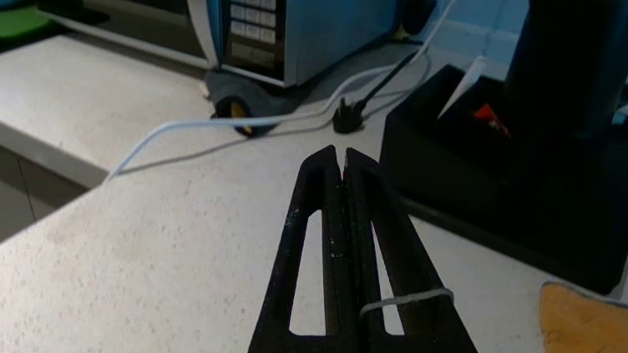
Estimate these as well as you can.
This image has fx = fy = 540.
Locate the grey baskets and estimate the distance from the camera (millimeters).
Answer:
I can't spot any grey baskets.
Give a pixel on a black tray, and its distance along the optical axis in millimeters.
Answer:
(627,222), 523 mm
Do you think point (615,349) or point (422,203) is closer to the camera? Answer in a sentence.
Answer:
Depth-wise, of point (615,349) and point (422,203), the nearer is point (615,349).
